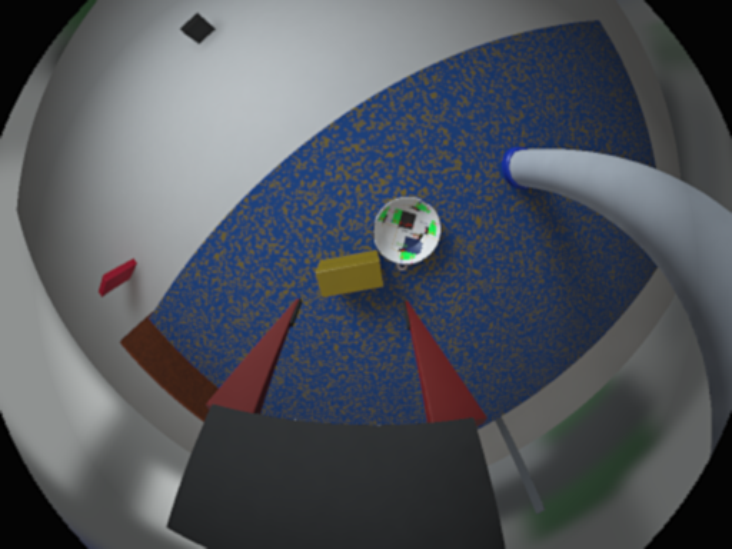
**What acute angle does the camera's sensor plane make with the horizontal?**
about 22°

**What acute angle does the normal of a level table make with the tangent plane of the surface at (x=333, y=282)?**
about 90°

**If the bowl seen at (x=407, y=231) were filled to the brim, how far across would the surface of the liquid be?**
about 11.9 centimetres

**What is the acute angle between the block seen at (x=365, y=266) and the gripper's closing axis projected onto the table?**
about 11°

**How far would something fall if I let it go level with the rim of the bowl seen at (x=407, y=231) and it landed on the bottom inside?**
about 2.6 centimetres

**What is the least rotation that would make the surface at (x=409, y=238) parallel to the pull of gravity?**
about 89°

